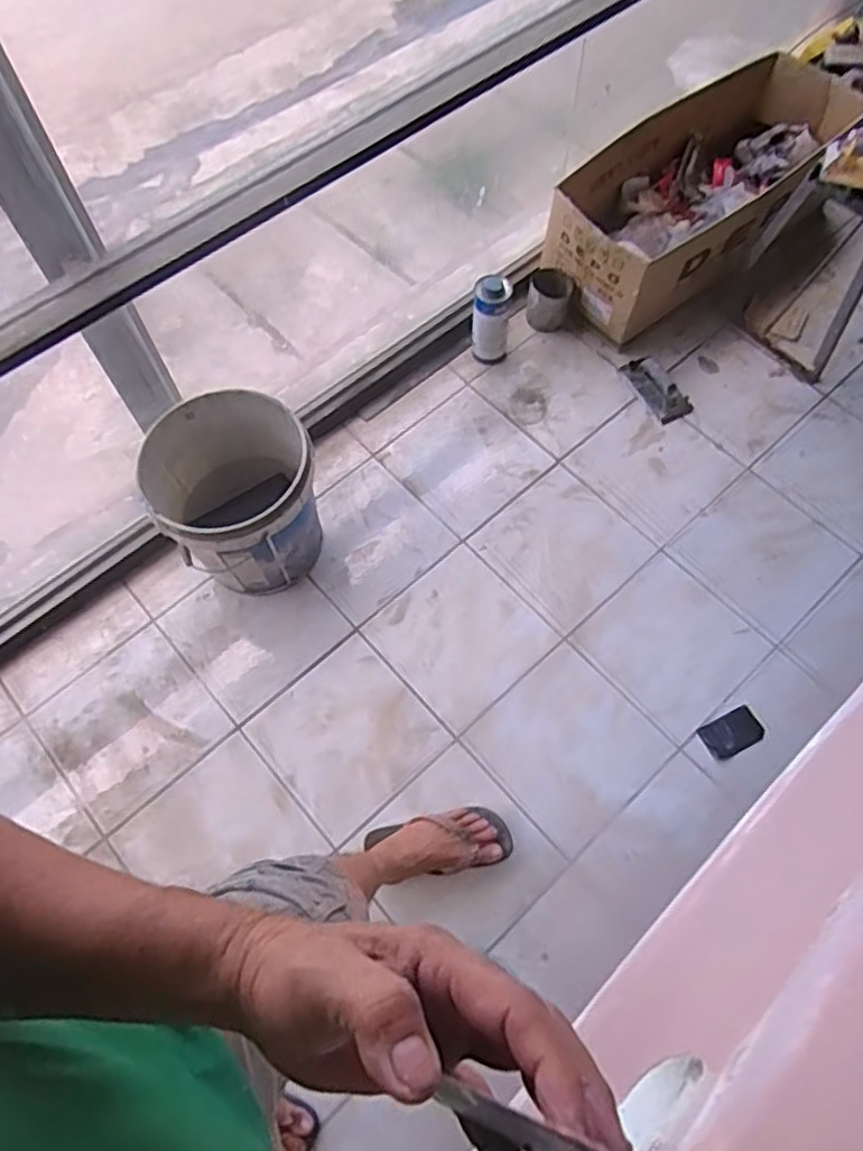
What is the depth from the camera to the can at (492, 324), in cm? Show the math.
Edge pixels: (495, 273), (486, 365)
True span across the line of sight: about 21.0 cm
Apparent span = sqrt((495 - 486)^2 + (365 - 273)^2) = 92 px
Focal length: about 720 px
Depth = focal length * true span / apparent span = 720 * 21.0 / 92 = 164.3 cm
